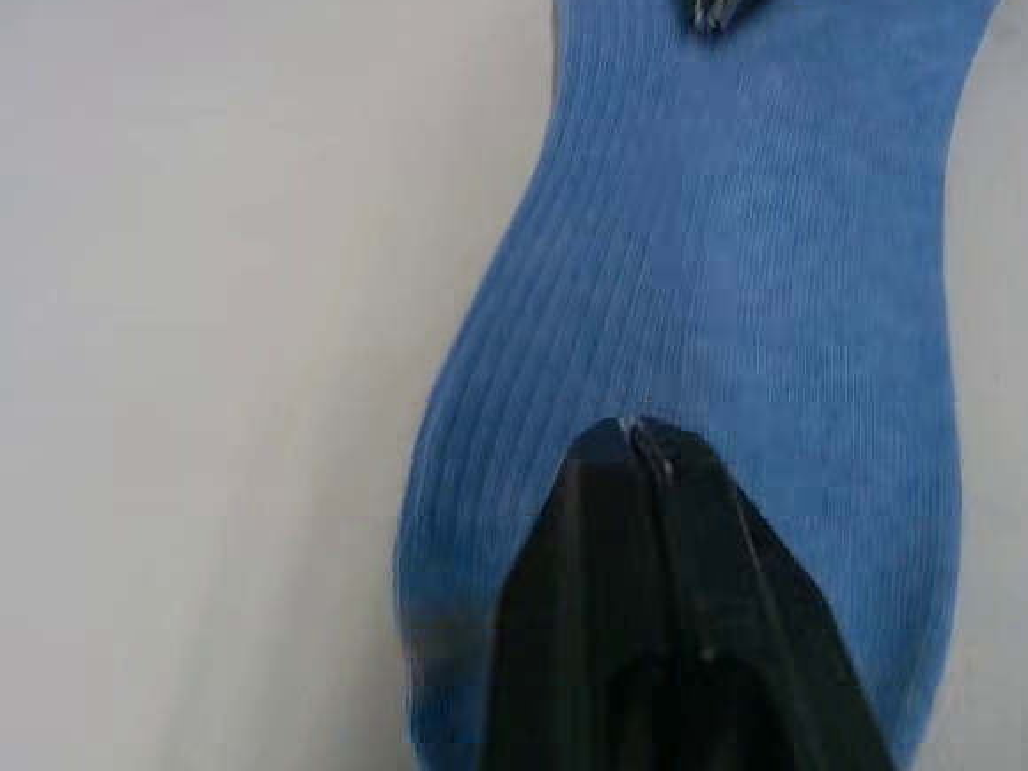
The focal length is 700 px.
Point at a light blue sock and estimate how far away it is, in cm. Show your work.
Position in the image: (718, 263)
Edge pixels: (453, 350), (953, 390)
Size in pixels = √((953 - 453)² + (390 - 350)²) = 502 px
Actual size ≈ 8.3 cm
Distance from the camera = focal length × actual size / size in pixels = 700 × 8.3 / 502 = 11.6 cm
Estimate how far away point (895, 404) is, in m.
0.108
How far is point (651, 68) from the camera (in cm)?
14.4
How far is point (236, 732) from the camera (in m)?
0.106
